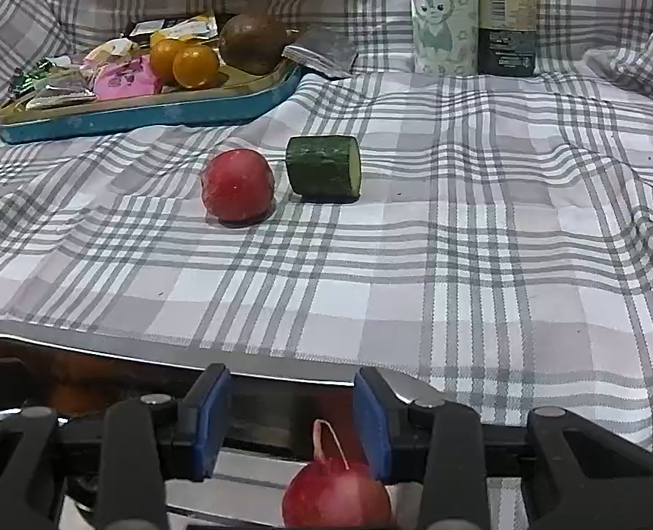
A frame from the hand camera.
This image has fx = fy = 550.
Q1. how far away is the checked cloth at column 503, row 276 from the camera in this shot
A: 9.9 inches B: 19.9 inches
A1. A

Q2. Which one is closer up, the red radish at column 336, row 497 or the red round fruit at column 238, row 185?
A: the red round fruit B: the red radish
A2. B

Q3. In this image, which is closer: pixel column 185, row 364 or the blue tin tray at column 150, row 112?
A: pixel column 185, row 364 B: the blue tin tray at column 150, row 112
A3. A

